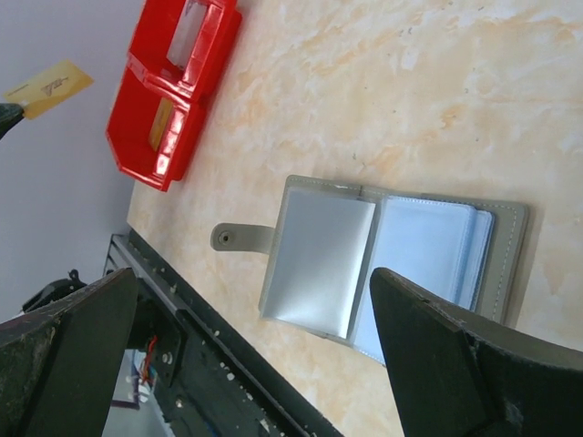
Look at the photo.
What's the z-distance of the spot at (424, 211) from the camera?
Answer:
Approximately 22.1cm.
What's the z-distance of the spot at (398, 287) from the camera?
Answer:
Approximately 12.3cm.
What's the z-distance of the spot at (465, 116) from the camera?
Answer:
Approximately 22.5cm.
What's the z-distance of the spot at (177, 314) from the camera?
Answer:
Approximately 46.8cm.
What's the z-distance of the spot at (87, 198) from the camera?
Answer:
Approximately 71.3cm.
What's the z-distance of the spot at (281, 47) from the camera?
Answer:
Approximately 38.1cm.
